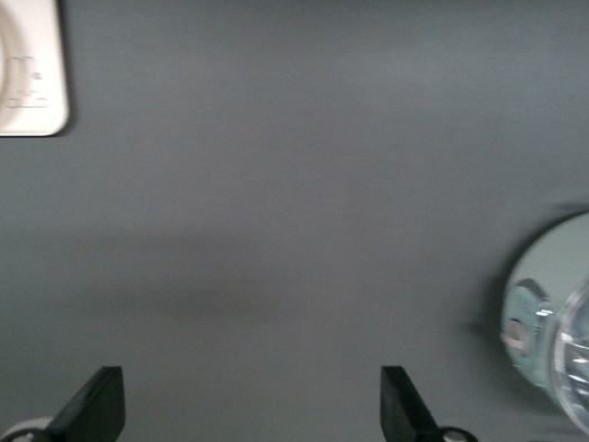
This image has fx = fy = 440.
* **est. distance pixel x=511, y=316 to pixel x=220, y=419 (centimetres):** 42.7
* **closer one (pixel x=511, y=316, pixel x=220, y=419):** pixel x=511, y=316
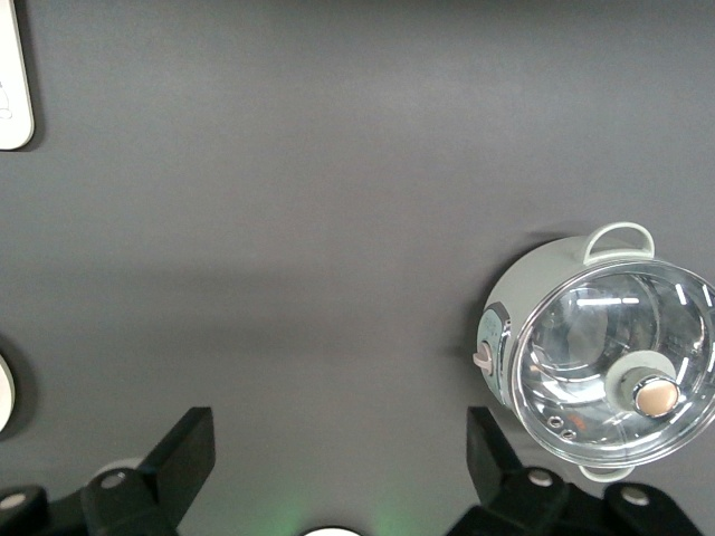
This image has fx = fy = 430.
* **est. distance pixel x=484, y=419 to pixel x=604, y=436 (centimetres):** 44.0
* **closer one (pixel x=699, y=255, pixel x=604, y=436):** pixel x=604, y=436
